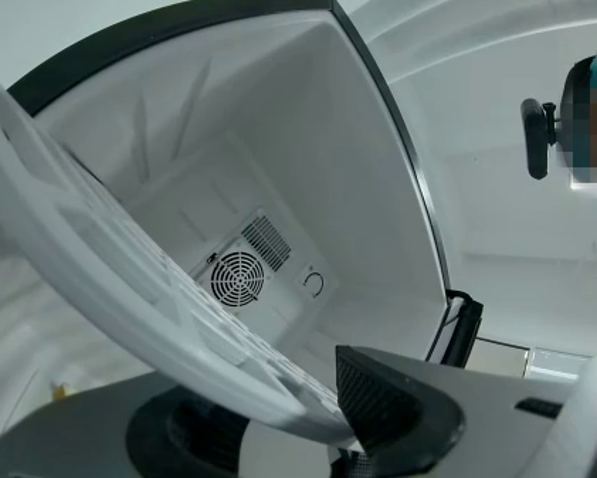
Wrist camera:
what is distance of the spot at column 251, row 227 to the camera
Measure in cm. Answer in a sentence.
From where the picture was taken, the spot at column 251, row 227 is about 31.1 cm away.
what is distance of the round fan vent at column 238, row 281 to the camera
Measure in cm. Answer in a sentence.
From where the picture was taken, the round fan vent at column 238, row 281 is about 30.0 cm away.
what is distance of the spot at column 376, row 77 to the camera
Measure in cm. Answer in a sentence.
From where the picture was taken, the spot at column 376, row 77 is about 14.5 cm away.
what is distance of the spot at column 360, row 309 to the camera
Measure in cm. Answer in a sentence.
From where the picture was taken, the spot at column 360, row 309 is about 34.8 cm away.
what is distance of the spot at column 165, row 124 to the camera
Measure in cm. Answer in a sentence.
From where the picture was taken, the spot at column 165, row 124 is about 11.9 cm away.
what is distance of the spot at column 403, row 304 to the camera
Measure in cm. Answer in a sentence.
From where the picture was taken, the spot at column 403, row 304 is about 30.8 cm away.
